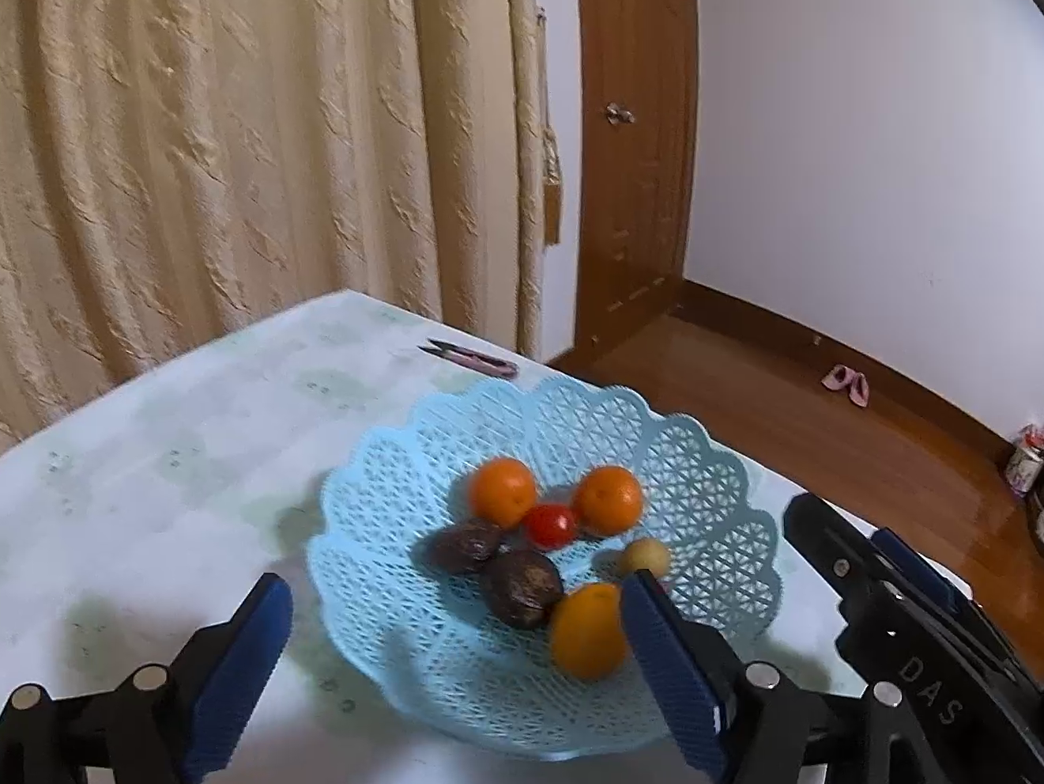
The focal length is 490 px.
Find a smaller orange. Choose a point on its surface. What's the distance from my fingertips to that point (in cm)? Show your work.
Where the fingertips would meet: pixel (455, 571), depth ≈ 13.1 cm
Smaller orange: pixel (502, 485), depth ≈ 25.3 cm
Forward = object depth - fingertip depth = 25.3 - 13.1 = 12.2 cm
Right of the fingertips ≈ 2.4 cm
Down from the fingertips ≈ -1.4 cm
Straight-line distance = √(forward² + right² + down²) = √(12.2² + 2.4² + (-1.4)²) = 12.5 cm
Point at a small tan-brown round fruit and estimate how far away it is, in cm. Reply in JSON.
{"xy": [647, 553], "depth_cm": 22.4}
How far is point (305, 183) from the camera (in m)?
0.676
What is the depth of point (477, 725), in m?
0.149
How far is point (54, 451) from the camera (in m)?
0.341
